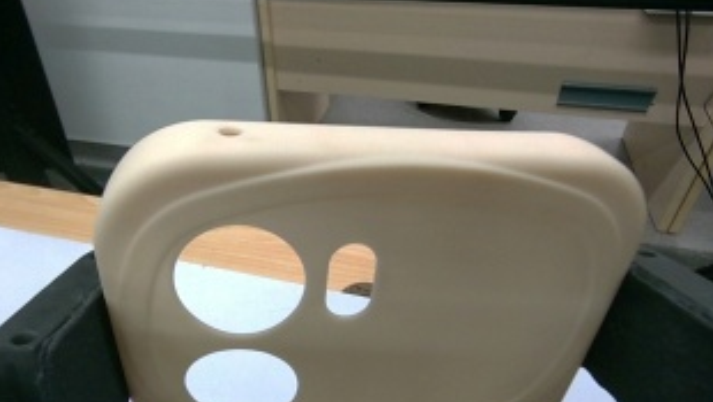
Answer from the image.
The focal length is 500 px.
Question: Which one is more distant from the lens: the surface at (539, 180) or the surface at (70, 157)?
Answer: surface at (70, 157)

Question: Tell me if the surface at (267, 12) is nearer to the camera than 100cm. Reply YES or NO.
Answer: NO.

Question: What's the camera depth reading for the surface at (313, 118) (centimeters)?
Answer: 193.3

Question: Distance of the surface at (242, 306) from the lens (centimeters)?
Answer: 40.5

